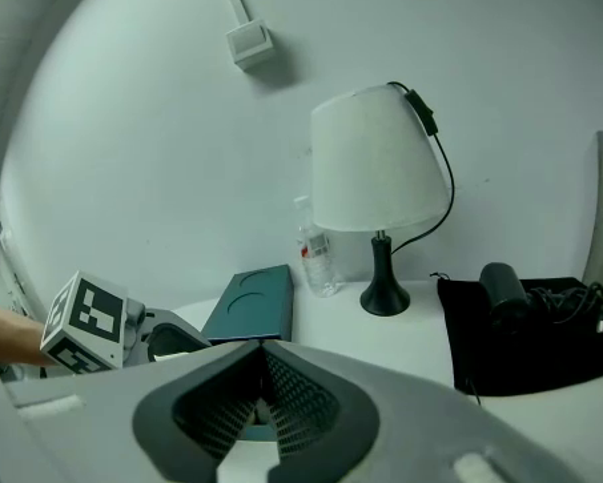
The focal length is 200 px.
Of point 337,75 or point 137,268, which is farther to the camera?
point 137,268

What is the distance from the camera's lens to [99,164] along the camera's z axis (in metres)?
0.457

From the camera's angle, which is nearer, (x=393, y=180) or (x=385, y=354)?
(x=393, y=180)

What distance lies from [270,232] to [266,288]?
0.137m

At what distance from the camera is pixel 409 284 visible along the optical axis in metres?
0.432

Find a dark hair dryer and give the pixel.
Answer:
(501, 285)

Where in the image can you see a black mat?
[534,333]

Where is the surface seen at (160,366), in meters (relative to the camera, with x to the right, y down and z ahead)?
(-0.052, 0.049, 0.058)

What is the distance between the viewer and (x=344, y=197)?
252mm

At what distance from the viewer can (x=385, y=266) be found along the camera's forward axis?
363mm

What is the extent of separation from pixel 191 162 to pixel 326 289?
45.2 cm

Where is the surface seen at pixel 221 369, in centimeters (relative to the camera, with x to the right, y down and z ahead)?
(-2.9, 5.0, 6.6)

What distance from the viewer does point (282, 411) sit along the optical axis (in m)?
0.076

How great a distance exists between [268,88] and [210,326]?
1.629 ft

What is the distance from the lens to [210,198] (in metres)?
0.465

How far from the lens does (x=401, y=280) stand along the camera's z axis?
47.4cm

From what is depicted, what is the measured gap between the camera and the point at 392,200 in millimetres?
227

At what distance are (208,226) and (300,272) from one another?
0.882 feet

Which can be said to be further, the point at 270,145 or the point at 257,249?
the point at 257,249
